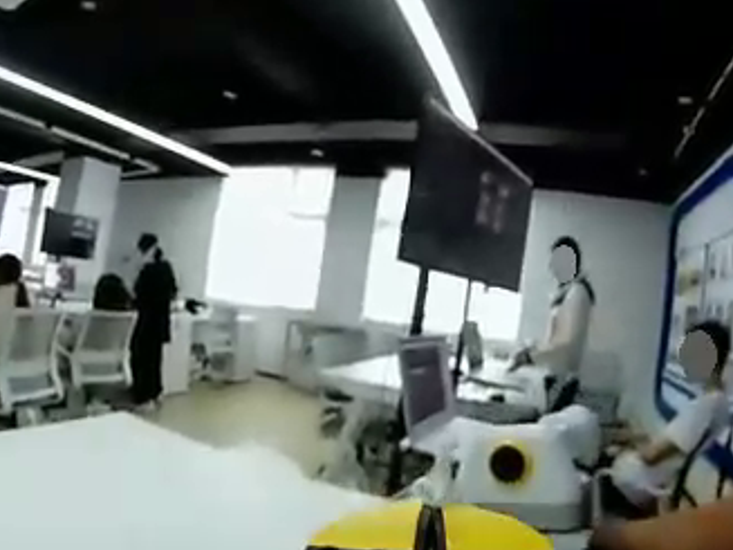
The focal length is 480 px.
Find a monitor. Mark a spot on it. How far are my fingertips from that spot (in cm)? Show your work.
Where the fingertips would meet: at (424, 462), depth ≈ 12.4 cm
Monitor: at (467, 209), depth ≈ 111.1 cm
Ahead = object depth - fingertip depth = 111.1 - 12.4 = 98.7 cm
Right of the fingertips ≈ 8.3 cm
Down from the fingertips ≈ -21.3 cm
Straight-line distance = √(ahead² + right² + down²) = √(98.7² + 8.3² + (-21.3)²) = 101.3 cm
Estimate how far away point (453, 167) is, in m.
1.050
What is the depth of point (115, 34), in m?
2.490
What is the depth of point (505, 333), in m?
4.514
